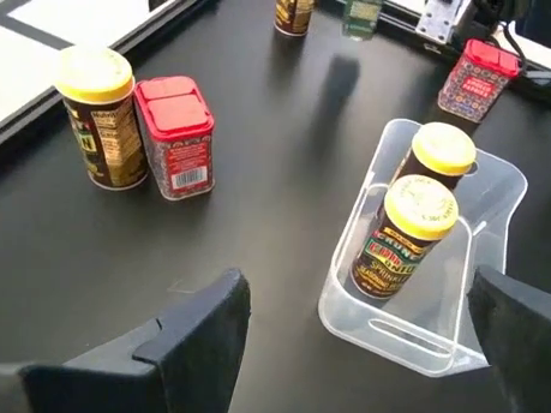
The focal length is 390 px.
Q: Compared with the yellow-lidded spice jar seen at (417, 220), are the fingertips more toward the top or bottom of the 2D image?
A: Bottom.
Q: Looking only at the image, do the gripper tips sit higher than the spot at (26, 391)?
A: Yes.
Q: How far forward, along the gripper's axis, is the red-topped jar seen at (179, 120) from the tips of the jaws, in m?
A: 0.206 m.
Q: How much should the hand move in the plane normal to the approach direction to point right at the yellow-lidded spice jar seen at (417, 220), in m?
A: Right: 0.051 m, then down: 0.031 m.
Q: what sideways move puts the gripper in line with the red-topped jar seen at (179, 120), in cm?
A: Left: 12.0 cm.
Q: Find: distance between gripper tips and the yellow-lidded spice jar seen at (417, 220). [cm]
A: 15.4 cm.
